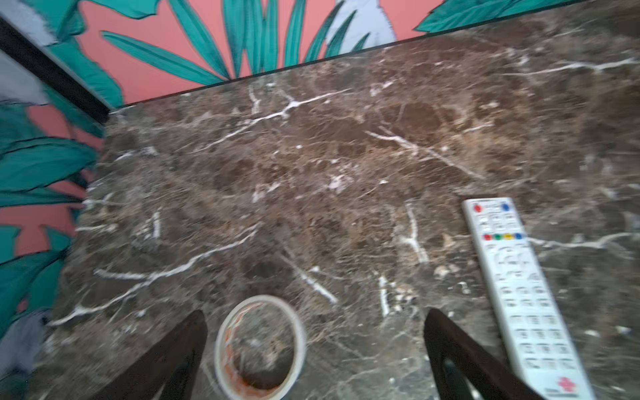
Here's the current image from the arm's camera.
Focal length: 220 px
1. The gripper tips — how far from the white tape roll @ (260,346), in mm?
196 mm.
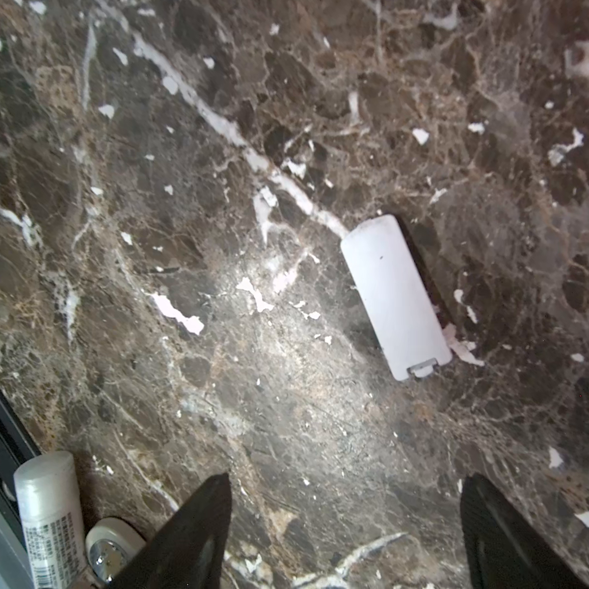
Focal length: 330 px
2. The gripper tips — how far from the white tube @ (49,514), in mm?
192 mm.
